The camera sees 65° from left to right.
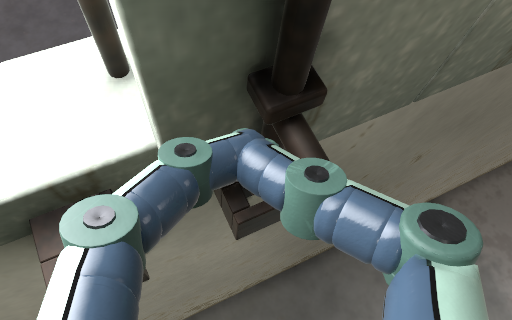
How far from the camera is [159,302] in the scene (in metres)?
0.655

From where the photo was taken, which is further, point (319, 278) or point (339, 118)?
point (319, 278)

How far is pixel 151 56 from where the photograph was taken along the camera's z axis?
110 mm

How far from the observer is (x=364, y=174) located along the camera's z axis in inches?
19.74

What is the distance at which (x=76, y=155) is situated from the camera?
198 millimetres

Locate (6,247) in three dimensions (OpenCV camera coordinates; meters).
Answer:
(-0.147, 0.051, 0.235)

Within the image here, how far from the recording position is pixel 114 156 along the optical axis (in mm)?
200

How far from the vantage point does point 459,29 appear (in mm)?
185

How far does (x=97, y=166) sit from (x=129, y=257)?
0.153 metres

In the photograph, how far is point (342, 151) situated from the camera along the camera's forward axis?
0.371 metres

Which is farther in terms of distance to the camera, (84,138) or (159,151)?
(84,138)

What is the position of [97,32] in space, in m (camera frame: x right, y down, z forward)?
(-0.074, -0.060, 0.187)

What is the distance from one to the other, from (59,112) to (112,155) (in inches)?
1.52

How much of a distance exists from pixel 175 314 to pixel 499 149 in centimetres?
83.1

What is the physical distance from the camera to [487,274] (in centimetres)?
120.7

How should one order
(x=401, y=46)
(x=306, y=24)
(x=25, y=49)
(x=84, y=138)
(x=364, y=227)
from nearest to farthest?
1. (x=364, y=227)
2. (x=306, y=24)
3. (x=401, y=46)
4. (x=84, y=138)
5. (x=25, y=49)

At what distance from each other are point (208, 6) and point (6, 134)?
151mm

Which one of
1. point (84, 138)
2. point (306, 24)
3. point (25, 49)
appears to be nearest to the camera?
point (306, 24)

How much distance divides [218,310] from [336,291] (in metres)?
0.342

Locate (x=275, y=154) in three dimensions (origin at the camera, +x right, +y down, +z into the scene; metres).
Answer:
(0.004, -0.001, 0.079)

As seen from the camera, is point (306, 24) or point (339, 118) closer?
point (306, 24)

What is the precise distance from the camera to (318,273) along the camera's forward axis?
1171 mm

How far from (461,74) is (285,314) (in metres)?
1.000
